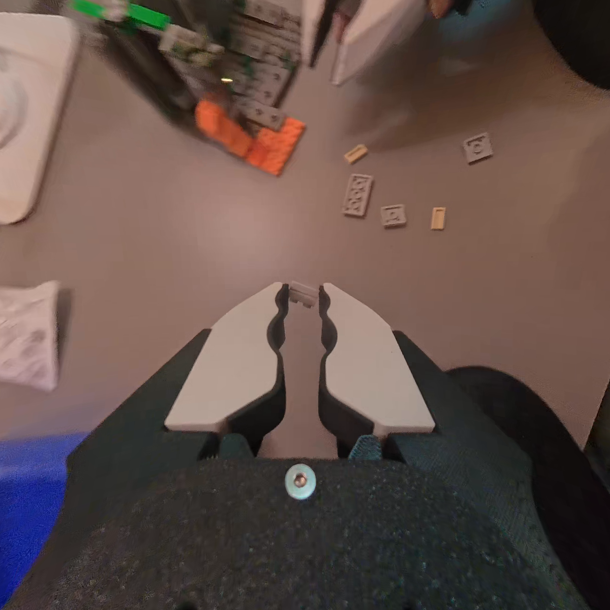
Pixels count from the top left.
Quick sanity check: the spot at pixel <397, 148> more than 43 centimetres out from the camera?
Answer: No.
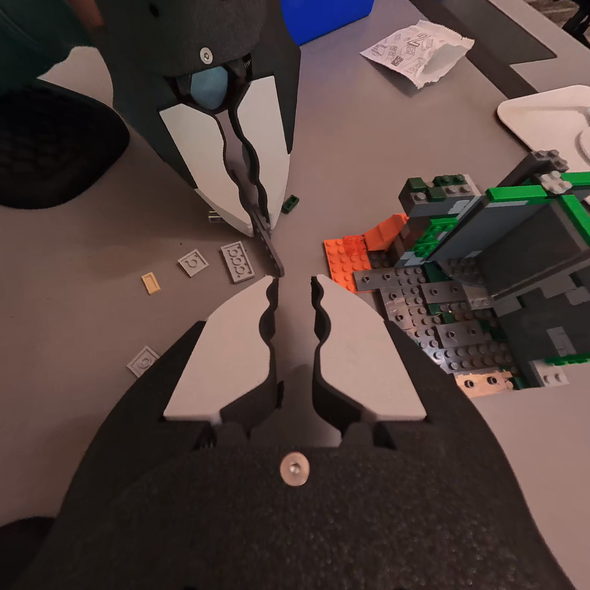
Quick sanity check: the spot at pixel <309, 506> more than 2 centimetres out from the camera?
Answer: Yes.
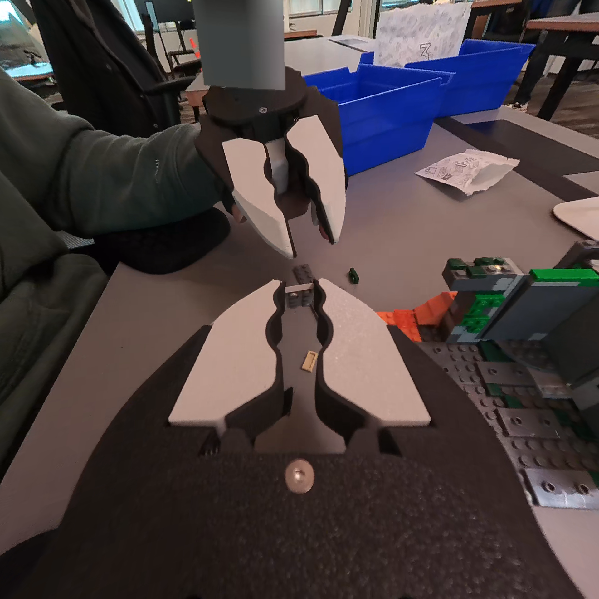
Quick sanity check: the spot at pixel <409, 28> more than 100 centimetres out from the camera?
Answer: No.
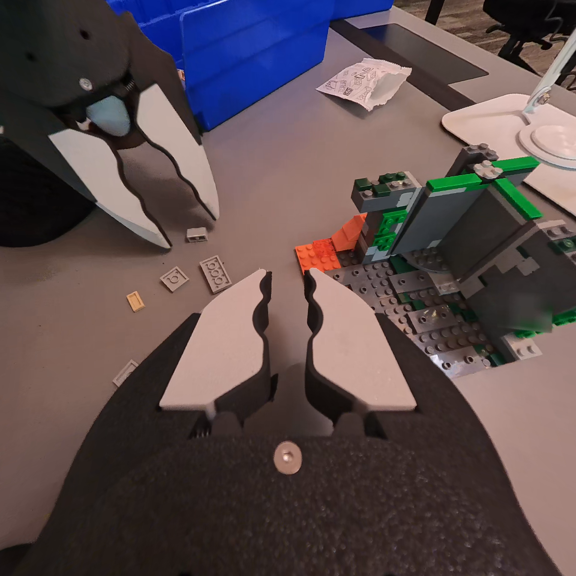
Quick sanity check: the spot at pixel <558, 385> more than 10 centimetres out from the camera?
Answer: Yes.
